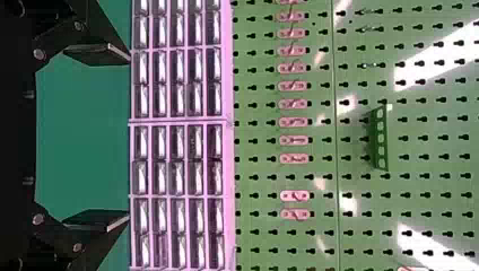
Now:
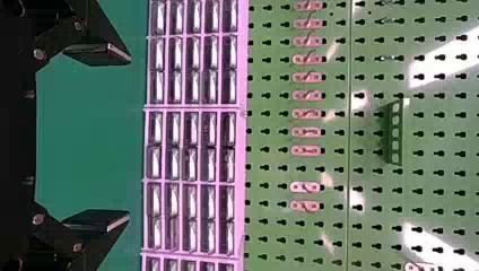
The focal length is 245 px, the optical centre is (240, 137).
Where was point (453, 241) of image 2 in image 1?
[442, 243]
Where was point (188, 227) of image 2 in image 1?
[177, 242]
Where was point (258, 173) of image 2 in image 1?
[247, 183]
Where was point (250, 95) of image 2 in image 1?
[236, 105]
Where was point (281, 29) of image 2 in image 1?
[265, 40]
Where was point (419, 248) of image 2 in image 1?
[410, 252]
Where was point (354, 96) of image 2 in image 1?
[339, 103]
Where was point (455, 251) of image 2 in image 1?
[445, 253]
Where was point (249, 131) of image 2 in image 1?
[236, 141]
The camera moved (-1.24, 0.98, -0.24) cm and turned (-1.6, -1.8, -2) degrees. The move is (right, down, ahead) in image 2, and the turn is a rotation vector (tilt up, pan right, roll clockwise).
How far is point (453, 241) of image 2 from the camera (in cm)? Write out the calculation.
In image 1: (442, 243)
Lens distortion: small
Without the rotation = (442, 243) rotated by (1.6, 1.8, 2) degrees = (449, 245)
Shift in x = 449 - 453 = -4 px, too small to triangulate
Depth by eye ≈ 61.7 cm
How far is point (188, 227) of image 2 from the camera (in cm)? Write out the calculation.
In image 1: (177, 242)
Lens distortion: small
Without the rotation = (177, 242) rotated by (1.6, 1.8, 2) degrees = (182, 231)
Shift in x = 182 - 188 = -6 px, too small to triangulate
Depth by eye ≈ 55.1 cm
